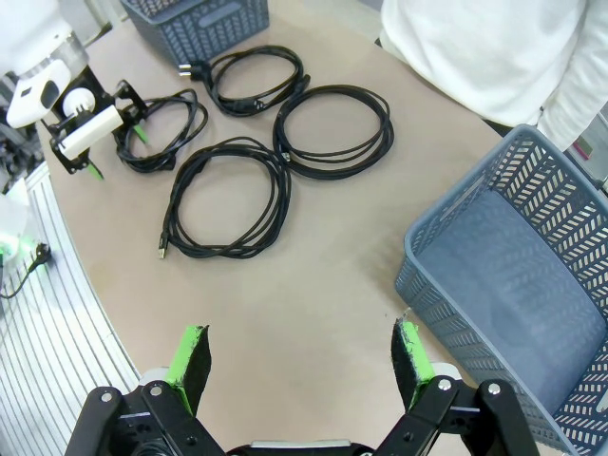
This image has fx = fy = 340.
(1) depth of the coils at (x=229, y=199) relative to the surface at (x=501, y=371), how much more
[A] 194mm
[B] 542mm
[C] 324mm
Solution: A
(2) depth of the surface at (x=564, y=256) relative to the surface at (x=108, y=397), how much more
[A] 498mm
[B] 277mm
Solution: B
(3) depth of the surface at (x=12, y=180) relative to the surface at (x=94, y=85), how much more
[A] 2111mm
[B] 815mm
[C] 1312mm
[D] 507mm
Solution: C
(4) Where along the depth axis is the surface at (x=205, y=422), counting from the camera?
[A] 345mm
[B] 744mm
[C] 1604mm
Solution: A
